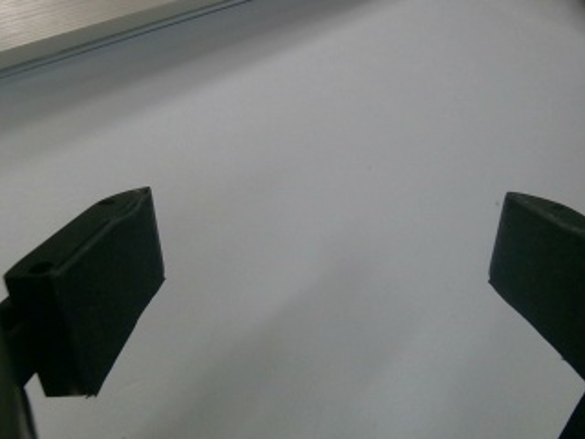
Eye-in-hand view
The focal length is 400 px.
What is the distance between the camera and the surface at (x=501, y=21)?
33.4 centimeters

Where along the depth axis is the surface at (x=176, y=308), counting from the camera?
15.6 centimeters

Depth of the surface at (x=108, y=136) from the viewer?
20.5 centimeters

Nearer to camera: the surface at (x=262, y=55), or the surface at (x=72, y=302)?
The surface at (x=72, y=302)

Find the distance between the surface at (x=516, y=35) and the camera.
32.1 centimeters

How far would I have to move to get from the surface at (x=516, y=35) to the surface at (x=501, y=21) in a straight line?
2.3 centimeters

